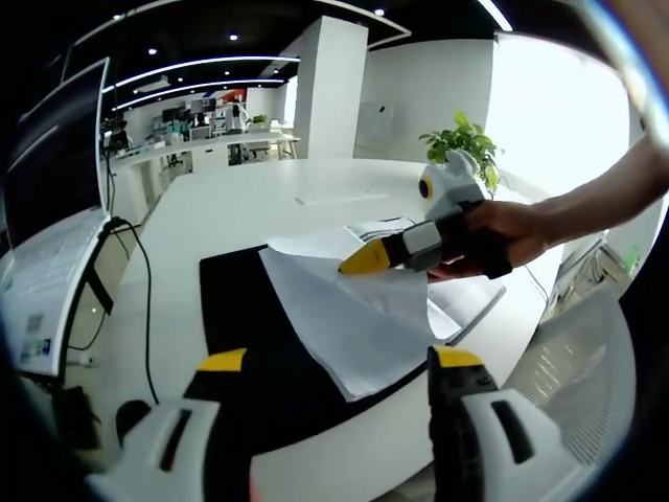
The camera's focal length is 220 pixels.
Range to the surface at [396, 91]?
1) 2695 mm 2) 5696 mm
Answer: 1)
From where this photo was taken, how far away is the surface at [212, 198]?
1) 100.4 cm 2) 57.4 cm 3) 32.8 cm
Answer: 2)
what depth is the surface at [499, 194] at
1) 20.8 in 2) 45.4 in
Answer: 2)
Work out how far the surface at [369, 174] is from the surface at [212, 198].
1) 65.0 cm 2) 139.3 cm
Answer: 1)
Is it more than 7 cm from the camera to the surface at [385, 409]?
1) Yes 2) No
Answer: 1)
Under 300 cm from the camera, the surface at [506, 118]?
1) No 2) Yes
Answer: 2)
